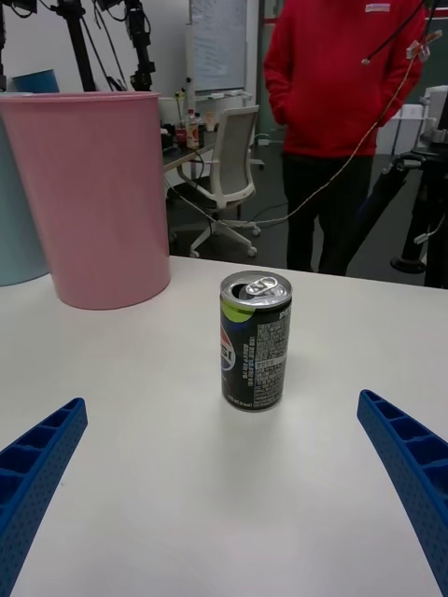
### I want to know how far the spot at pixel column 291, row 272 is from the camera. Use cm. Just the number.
51.3

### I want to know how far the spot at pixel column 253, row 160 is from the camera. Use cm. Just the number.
512.6

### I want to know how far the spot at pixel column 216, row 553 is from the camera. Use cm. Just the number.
20.8

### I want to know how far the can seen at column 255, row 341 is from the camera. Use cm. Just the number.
26.1

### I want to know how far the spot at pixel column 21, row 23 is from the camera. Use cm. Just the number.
174.4

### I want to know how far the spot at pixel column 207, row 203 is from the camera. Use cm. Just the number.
236.4

